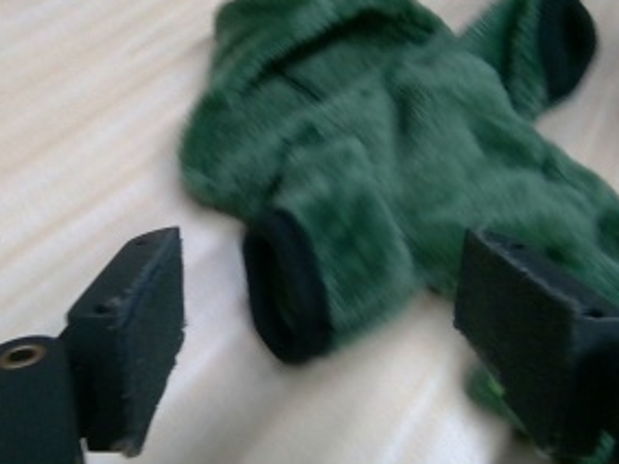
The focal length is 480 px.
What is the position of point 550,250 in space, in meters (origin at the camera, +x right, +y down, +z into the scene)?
(0.083, 0.006, 0.170)

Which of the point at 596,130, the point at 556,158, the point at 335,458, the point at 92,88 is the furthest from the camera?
the point at 596,130

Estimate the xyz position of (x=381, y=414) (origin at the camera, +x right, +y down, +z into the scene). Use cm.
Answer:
(2.4, 6.1, 15.9)

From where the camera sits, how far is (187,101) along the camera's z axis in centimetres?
21.7

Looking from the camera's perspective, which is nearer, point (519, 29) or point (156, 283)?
point (156, 283)

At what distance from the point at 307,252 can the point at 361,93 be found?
8.6 centimetres

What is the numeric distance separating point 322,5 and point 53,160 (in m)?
0.130

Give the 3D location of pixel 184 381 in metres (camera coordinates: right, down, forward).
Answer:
(-0.041, 0.049, 0.153)

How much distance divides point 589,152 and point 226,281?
0.632 ft

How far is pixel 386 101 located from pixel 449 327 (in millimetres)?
91

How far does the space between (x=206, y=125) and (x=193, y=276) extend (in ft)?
0.198

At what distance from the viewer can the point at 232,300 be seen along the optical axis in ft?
0.559

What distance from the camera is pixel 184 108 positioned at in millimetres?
215

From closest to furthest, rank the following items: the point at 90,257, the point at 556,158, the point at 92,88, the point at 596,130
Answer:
the point at 90,257 → the point at 556,158 → the point at 92,88 → the point at 596,130

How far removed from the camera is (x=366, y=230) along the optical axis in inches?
5.94

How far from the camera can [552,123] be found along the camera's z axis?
9.87 inches

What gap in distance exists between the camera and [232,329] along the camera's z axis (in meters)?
0.165

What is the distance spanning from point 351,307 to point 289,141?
0.071 meters

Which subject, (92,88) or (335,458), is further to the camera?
(92,88)

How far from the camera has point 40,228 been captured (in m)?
0.172

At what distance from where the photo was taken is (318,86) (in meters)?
0.205

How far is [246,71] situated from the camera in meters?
0.192

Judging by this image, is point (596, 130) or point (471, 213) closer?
point (471, 213)
